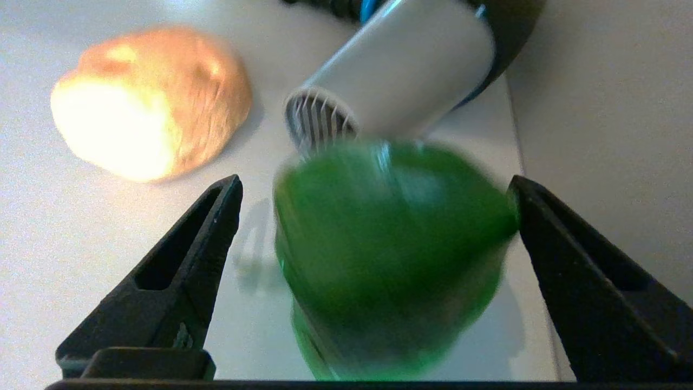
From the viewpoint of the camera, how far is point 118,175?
19.8 centimetres

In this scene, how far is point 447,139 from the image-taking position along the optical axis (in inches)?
10.37

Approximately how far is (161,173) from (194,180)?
1.8cm

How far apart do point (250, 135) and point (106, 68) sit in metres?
0.09

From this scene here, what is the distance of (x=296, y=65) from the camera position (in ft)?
0.89

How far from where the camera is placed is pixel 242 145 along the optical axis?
0.23 metres

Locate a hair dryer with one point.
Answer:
[400,71]

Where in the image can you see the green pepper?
(390,254)

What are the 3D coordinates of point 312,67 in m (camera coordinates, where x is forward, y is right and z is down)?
(0.274, -0.029, -0.101)

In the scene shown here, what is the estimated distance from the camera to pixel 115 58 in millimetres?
185

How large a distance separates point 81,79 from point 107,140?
0.103 ft

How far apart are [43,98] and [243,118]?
0.382 ft

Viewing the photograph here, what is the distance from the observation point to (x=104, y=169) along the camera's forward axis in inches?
7.78

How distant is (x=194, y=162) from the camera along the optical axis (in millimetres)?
207

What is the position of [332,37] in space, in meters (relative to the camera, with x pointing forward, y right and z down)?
(0.294, -0.013, -0.135)

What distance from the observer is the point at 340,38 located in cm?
29.4
